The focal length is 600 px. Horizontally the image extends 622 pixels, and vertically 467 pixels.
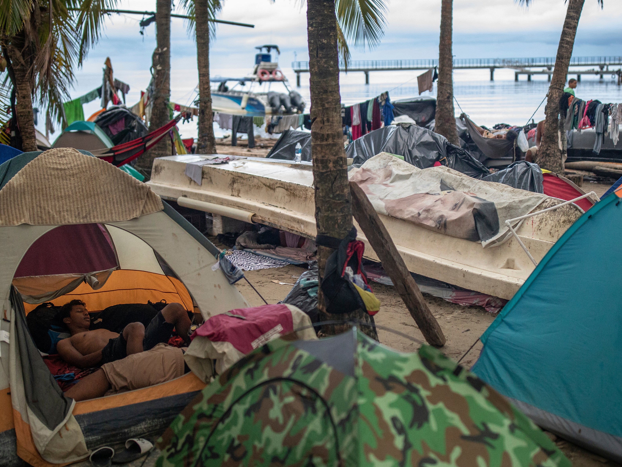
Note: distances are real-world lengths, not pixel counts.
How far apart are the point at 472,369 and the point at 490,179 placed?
500 centimetres

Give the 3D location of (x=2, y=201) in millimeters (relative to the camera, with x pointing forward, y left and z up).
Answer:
(4068, 2069, 215)

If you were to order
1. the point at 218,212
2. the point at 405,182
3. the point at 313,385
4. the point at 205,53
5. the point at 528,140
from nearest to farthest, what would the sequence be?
the point at 313,385 → the point at 405,182 → the point at 218,212 → the point at 205,53 → the point at 528,140

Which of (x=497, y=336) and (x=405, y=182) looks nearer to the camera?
(x=497, y=336)

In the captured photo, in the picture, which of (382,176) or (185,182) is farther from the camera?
(185,182)

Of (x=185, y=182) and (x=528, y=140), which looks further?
(x=528, y=140)

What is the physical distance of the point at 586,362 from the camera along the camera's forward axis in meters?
3.75

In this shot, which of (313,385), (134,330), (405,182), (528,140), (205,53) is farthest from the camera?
(528,140)

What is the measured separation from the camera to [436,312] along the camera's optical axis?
6.48 metres

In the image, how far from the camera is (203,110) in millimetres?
12856

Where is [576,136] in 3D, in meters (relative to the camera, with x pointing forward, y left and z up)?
(16.39, -7.42, 2.70)

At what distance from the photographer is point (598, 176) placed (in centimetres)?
1509

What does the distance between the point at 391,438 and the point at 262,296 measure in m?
3.68

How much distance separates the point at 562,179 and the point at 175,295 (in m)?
5.69

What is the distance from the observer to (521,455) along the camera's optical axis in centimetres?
239

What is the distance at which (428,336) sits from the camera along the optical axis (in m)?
5.28

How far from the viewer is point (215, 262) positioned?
15.5 feet

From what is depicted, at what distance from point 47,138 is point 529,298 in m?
17.6

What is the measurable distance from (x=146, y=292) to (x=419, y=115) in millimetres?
12722

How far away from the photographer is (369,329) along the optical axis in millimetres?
4345

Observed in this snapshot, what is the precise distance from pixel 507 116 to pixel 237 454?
125ft

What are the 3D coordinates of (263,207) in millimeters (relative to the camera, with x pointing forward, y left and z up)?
(8829, 705, 389)

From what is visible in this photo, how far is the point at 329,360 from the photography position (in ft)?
8.03
